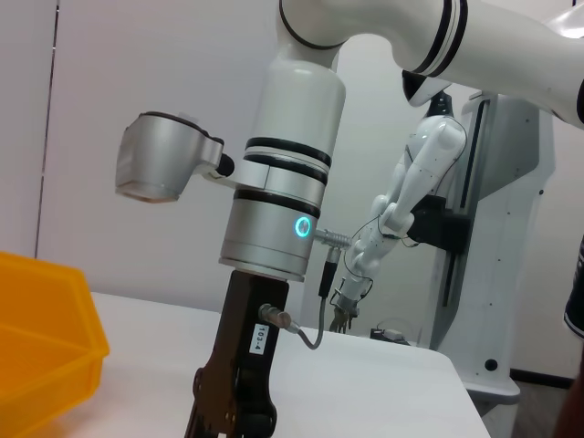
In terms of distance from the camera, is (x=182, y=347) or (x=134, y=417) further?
(x=182, y=347)

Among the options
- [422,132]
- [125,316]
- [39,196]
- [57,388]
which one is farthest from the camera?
[422,132]

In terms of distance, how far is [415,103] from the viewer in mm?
2025

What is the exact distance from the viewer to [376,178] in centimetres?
260.1

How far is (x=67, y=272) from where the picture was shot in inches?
17.84

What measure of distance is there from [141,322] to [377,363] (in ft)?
0.982

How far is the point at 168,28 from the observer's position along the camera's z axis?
2.559ft

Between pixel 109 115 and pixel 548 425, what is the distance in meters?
2.332

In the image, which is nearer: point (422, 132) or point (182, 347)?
point (182, 347)

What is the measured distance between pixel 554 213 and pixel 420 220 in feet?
3.425

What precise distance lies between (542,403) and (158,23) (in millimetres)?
2542

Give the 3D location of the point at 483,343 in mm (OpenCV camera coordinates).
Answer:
(691, 429, 1964)

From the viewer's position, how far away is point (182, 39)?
2.561 feet

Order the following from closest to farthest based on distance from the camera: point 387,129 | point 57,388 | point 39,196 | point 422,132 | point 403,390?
1. point 57,388
2. point 403,390
3. point 39,196
4. point 422,132
5. point 387,129

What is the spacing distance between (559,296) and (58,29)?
2.612 meters

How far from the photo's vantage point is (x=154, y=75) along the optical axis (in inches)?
31.07

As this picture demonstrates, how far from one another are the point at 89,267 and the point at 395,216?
1223mm

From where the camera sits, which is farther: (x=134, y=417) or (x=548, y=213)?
(x=548, y=213)

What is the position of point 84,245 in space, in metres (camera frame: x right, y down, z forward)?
(-0.298, 0.036, 0.827)

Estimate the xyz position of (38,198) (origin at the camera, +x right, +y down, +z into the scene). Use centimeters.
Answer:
(-36.2, -3.4, 82.3)

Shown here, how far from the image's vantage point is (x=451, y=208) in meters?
2.018

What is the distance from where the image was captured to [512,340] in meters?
1.954

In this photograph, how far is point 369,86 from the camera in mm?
2550
